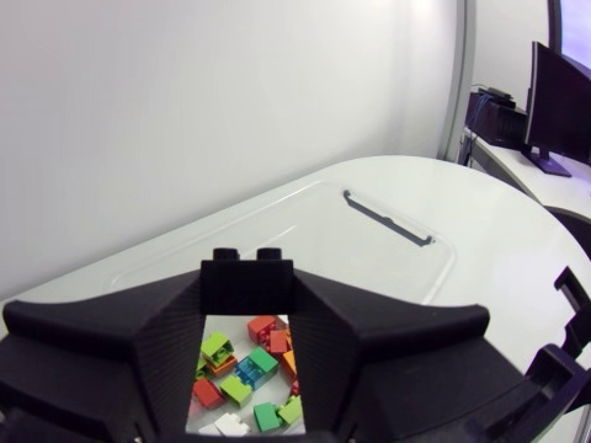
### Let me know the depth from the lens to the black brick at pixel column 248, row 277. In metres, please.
About 0.10 m.

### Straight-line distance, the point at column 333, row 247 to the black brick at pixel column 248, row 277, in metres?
About 0.29 m.

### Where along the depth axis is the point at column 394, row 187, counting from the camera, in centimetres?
About 69 cm.

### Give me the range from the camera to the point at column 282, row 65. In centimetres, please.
About 52 cm.

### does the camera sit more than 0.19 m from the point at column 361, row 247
Yes.

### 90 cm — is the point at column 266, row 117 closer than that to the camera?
Yes.

